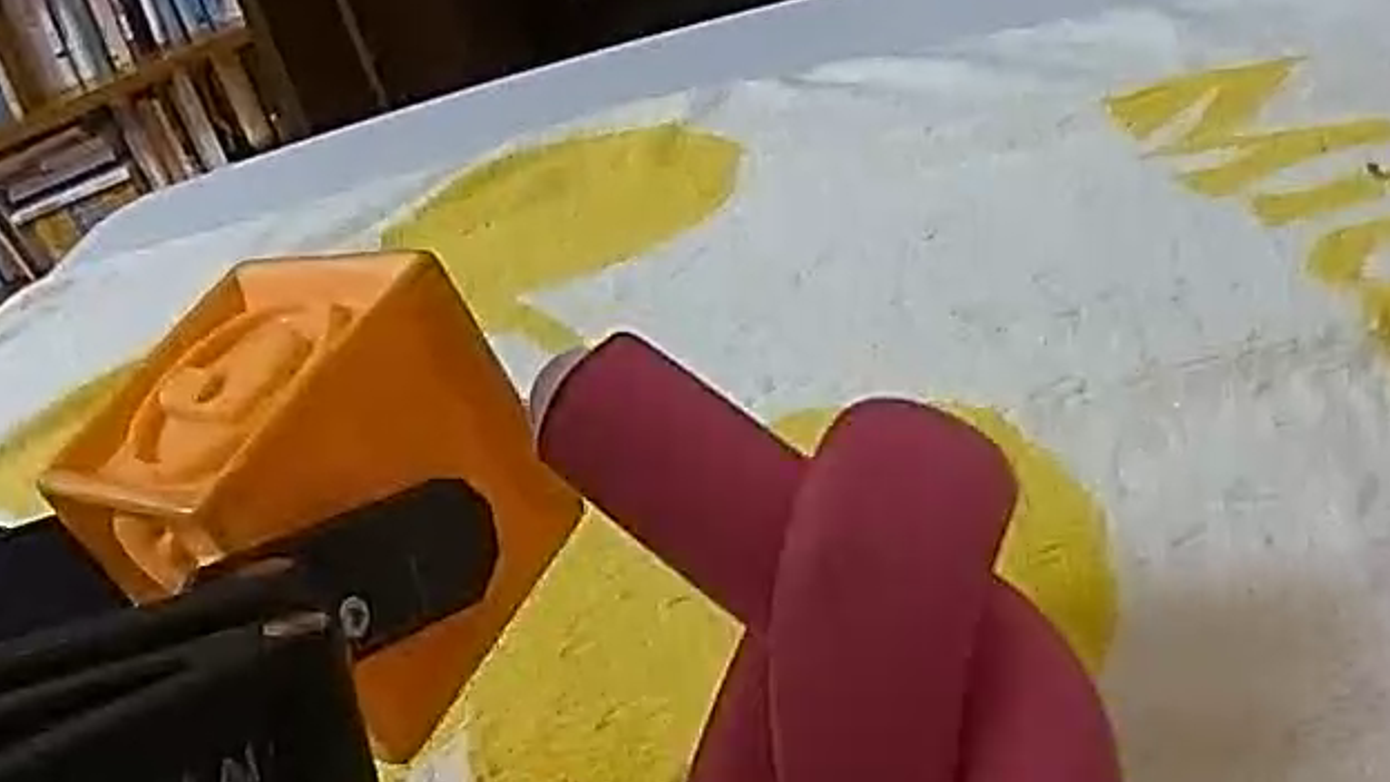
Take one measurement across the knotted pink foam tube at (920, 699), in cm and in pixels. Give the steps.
Real span: about 3.5 cm
Edge pixels: (695, 753), (1081, 662)
Span in pixels = sqrt((1081 - 695)^2 + (753 - 662)^2) = 397 px
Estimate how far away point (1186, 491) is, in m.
0.283
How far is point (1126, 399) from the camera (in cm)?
31.6
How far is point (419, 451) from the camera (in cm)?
18.7
